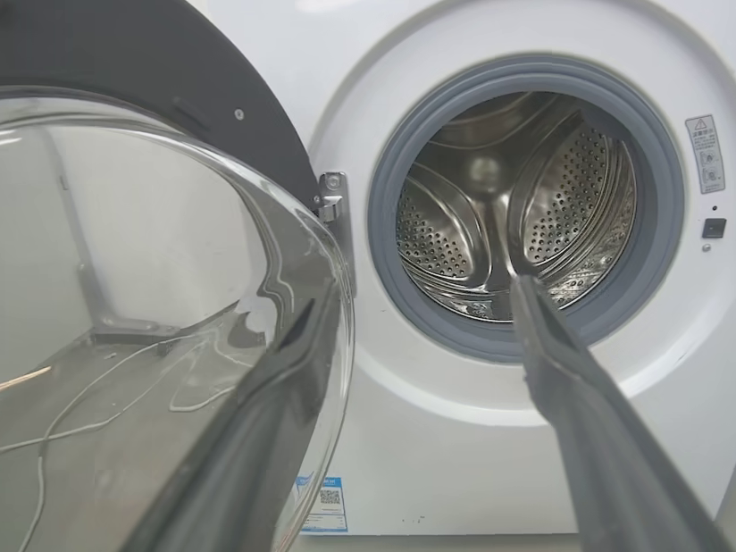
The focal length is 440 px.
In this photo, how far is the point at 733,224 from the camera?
1.359 feet

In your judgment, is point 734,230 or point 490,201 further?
point 490,201

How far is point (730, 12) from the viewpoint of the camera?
1.091ft

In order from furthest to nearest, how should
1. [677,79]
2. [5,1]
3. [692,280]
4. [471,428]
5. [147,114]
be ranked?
[471,428] > [692,280] > [677,79] > [147,114] > [5,1]

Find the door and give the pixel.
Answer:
(90,26)

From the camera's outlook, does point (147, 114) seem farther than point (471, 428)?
No

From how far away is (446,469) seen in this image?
0.575 m

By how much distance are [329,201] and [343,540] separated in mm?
516

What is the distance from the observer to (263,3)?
1.301 ft

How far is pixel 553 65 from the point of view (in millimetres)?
386

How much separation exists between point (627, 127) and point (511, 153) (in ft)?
1.276

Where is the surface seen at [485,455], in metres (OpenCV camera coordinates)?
(0.151, 0.232, 0.557)

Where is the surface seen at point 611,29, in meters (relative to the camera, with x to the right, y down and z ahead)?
(0.222, -0.229, 0.366)

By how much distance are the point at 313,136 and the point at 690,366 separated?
495 millimetres

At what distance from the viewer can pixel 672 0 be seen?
33.8 cm

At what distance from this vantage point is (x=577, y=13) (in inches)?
14.44

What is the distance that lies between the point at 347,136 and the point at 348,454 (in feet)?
1.299

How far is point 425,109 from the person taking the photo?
16.83 inches
